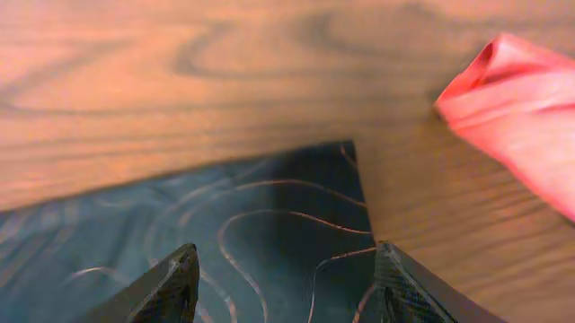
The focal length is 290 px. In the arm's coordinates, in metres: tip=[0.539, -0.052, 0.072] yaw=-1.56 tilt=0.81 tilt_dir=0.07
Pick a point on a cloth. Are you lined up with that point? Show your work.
Cloth: pixel (506, 102)
Going straight down, the gripper lands at: (293, 270)
Offset right in the picture ≈ 0.112 m
Offset up in the picture ≈ 0.081 m
Picture right, in the arm's axes = (cos(yaw), sin(yaw)) = (cos(-1.56), sin(-1.56)) = (0.011, -1.000)
Picture up, in the arm's axes = (-sin(yaw), cos(yaw)) = (1.000, 0.011)
Move = offset right · picture right + offset up · picture up = 0.112 · (0.011, -1.000) + 0.081 · (1.000, 0.011) = (0.082, -0.111) m
New position = tip + move = (0.539, -0.052) + (0.082, -0.111) = (0.621, -0.163) m
Length of the move = √(0.082² + (-0.111)²) = 0.138 m
Lined up (within 0.02 m)? 0.138 ≥ 0.02, so no
